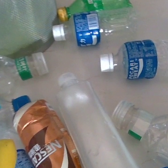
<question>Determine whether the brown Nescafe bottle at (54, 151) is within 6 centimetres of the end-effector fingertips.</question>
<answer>nope</answer>
